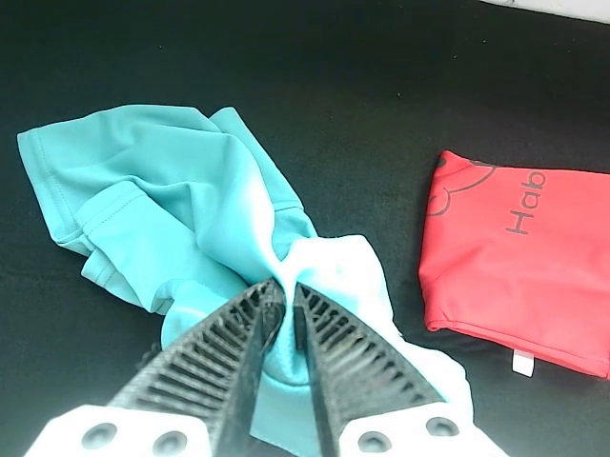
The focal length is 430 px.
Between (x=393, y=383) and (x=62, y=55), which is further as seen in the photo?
(x=62, y=55)

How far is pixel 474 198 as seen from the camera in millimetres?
318

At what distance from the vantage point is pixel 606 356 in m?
0.285

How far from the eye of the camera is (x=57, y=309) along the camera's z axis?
12.57 inches

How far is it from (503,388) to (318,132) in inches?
9.30

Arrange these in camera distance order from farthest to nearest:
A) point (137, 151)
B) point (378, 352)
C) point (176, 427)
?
point (137, 151), point (378, 352), point (176, 427)

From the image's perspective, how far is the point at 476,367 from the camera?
0.316 meters

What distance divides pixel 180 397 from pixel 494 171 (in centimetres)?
29.3

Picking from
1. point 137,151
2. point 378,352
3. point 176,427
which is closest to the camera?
point 176,427

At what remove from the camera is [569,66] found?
367 millimetres

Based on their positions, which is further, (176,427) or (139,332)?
(139,332)

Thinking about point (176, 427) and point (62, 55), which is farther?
point (62, 55)

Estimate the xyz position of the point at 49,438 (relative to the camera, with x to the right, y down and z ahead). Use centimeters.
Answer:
(-4.2, 3.6, 7.2)

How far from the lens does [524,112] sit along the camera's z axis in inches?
14.03

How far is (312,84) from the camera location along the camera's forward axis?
361 mm

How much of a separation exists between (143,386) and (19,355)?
11.31 inches

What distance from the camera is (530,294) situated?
0.959 feet

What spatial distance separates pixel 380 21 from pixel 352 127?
103 millimetres

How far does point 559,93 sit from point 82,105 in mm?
394

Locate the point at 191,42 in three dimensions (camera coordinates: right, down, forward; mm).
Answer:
(-93, -154, 370)

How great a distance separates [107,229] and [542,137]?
1.096 ft

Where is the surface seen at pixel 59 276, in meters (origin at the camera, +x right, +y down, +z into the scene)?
(-0.180, 0.040, 0.325)

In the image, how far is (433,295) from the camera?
295 mm
